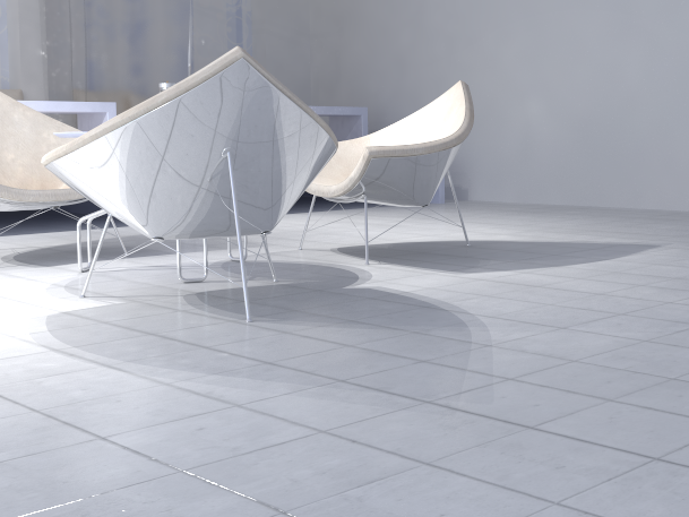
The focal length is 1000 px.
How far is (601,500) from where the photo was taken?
1.38 meters

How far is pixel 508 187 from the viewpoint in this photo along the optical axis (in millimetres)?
7566

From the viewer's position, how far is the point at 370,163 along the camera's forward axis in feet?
12.7

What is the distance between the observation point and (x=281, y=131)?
2936 millimetres

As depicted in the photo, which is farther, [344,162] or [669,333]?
[344,162]

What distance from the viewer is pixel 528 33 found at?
23.9ft

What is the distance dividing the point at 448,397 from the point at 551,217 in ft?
14.1

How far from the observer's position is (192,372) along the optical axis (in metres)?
2.22

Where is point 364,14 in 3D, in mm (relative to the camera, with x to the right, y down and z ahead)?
(175, -2111, 8595)

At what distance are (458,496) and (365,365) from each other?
83cm

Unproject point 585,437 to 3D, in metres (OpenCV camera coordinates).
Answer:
(0.40, 0.30, 1.67)

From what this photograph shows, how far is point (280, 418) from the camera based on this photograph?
1.85 metres

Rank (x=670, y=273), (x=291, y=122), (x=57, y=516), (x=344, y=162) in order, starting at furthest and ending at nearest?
(x=344, y=162)
(x=670, y=273)
(x=291, y=122)
(x=57, y=516)

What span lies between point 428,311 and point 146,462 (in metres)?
1.40

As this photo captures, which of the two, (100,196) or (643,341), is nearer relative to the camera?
(643,341)

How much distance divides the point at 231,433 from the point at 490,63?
6233 millimetres

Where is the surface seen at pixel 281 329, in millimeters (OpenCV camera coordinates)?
(-165, 187, 2687)

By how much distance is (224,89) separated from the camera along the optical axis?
2770 millimetres

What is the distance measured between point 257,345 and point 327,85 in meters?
6.80

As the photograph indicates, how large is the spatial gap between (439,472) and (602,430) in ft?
1.15

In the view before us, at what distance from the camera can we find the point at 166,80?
20.5 feet

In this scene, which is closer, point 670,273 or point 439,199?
point 670,273

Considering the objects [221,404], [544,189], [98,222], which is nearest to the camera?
[221,404]
